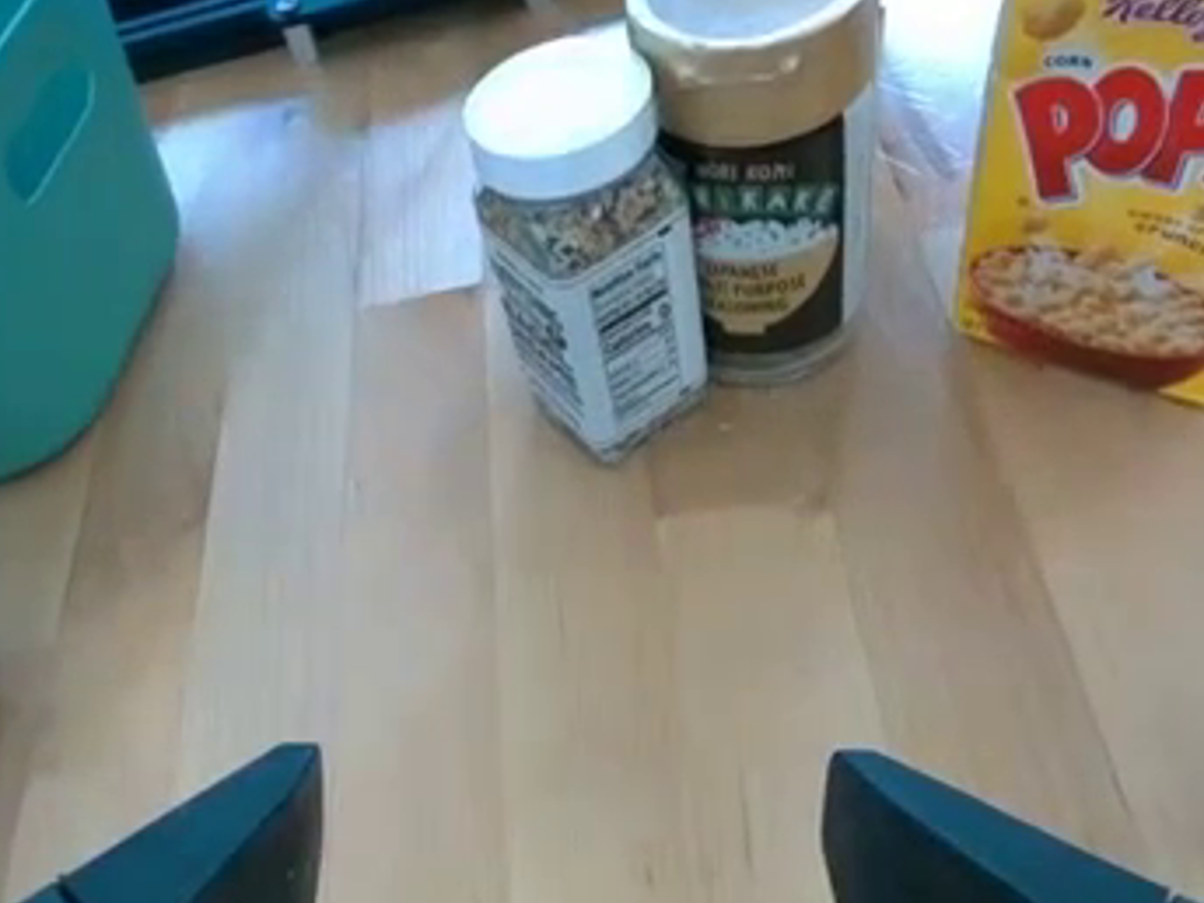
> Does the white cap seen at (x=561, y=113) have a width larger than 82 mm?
No
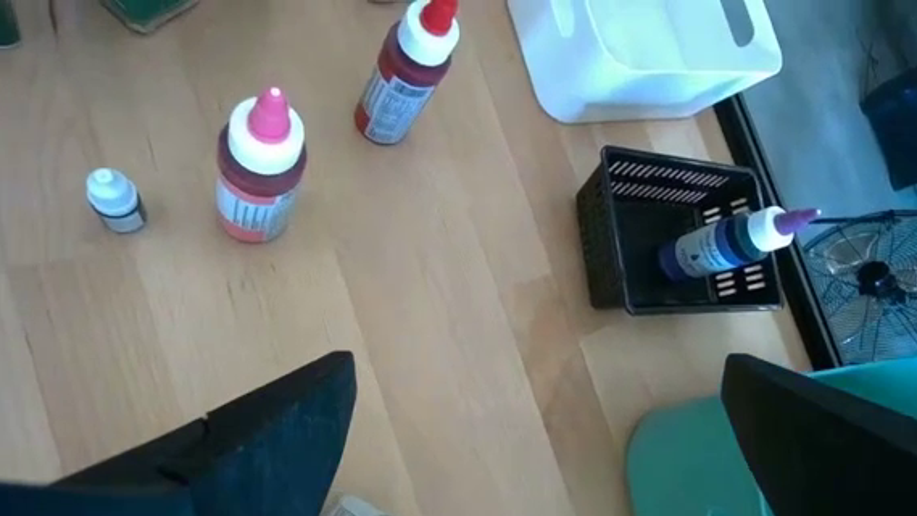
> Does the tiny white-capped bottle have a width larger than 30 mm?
No
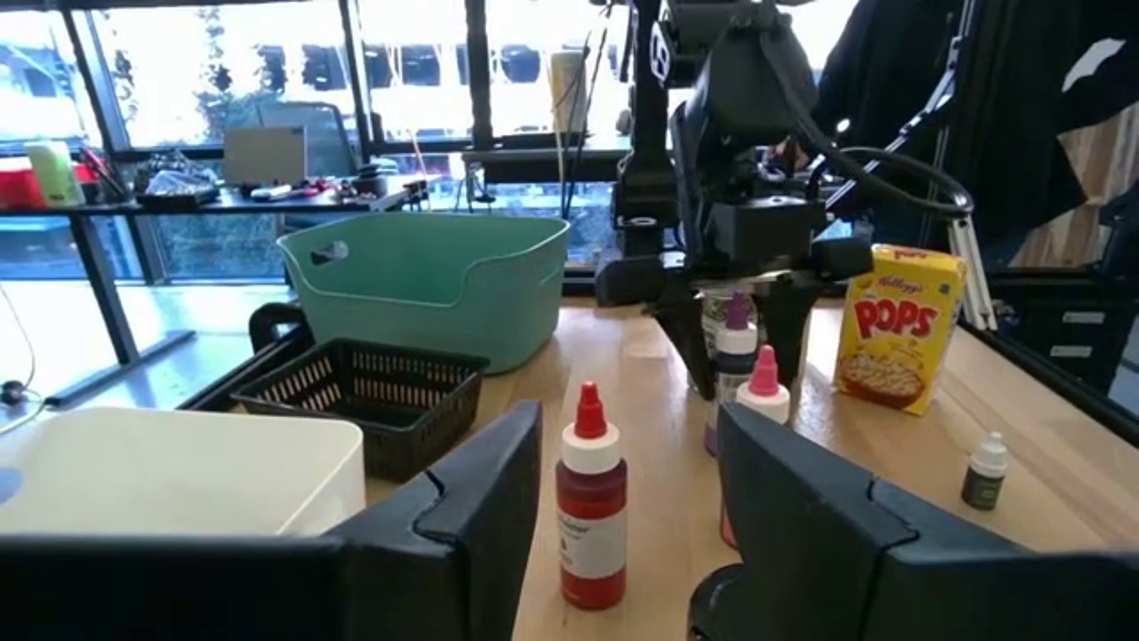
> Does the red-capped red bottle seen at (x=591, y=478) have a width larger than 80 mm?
No
